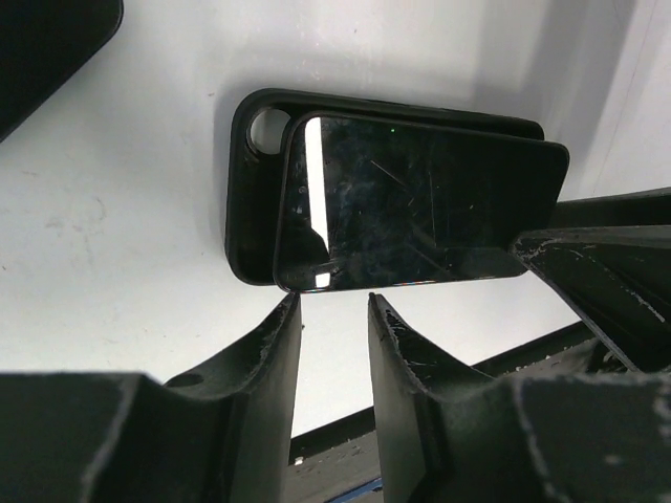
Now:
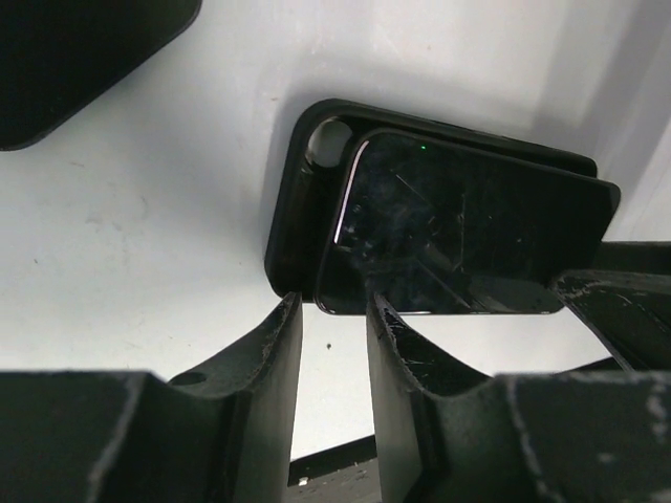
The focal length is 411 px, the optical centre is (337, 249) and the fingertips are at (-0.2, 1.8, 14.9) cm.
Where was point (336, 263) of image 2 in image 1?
[289, 244]
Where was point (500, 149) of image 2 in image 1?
[440, 120]
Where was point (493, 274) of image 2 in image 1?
[451, 242]
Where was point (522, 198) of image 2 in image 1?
[467, 166]
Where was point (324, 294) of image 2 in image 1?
[283, 274]
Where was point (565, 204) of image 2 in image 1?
[513, 168]
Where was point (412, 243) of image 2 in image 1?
[363, 218]
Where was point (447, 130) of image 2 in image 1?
[382, 107]
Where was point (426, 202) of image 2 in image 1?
[370, 178]
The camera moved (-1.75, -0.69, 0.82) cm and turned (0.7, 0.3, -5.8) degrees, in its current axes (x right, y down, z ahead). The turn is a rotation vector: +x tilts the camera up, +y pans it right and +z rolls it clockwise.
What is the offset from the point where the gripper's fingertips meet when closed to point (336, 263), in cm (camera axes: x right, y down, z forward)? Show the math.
In image 1: (289, 244)
Lens distortion: small
Without the rotation = (289, 244) rotated by (-0.7, -0.3, 5.8) degrees = (287, 244)
Parallax in x = 287 - 336 = -49 px
Pixels from centre = 287 - 337 = -50 px
Depth = (focal length * move right - pixels from centre * move ahead) / parallax = (411 * (-1.75) - (-50) * 0.82) / (-49) = (-719.25 - (-41)) / (-49) = -678.25 / (-49) = 13.8 cm
Right of the camera = (x - centre x) * depth / focal length = (336 - 337) * 13.8 / 411 = 0.0 cm
Down from the camera = (y - centre y) * depth / focal length = (263 - 249) * 13.8 / 411 = 0.5 cm
Offset = (right, down, depth) - fingertips = (0.0, 0.5, 13.8) - (-0.2, 1.8, 14.9) = (0.2, -1.3, -1.1) cm
Would the fingertips close on that exact spot? maybe
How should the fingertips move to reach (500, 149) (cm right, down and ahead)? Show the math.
In image 1: (440, 120)
Lens distortion: small
Without the rotation = (440, 120) rotated by (-0.7, -0.3, 5.8) degrees = (450, 137)
Parallax in x = 450 - 500 = -50 px
Pixels from centre = 450 - 337 = 113 px
Depth = (focal length * move right - pixels from centre * move ahead) / parallax = (411 * (-1.75) - 113 * 0.82) / (-50) = (-719.25 - 92.66) / (-50) = -811.91 / (-50) = 16.2 cm
Right of the camera = (x - centre x) * depth / focal length = (500 - 337) * 16.2 / 411 = 6.4 cm
Down from the camera = (y - centre y) * depth / focal length = (149 - 249) * 16.2 / 411 = -3.9 cm
Offset = (right, down, depth) - fingertips = (6.4, -3.9, 16.2) - (-0.2, 1.8, 14.9) = (6.6, -5.7, 1.3) cm
Would the fingertips close on that exact spot? no
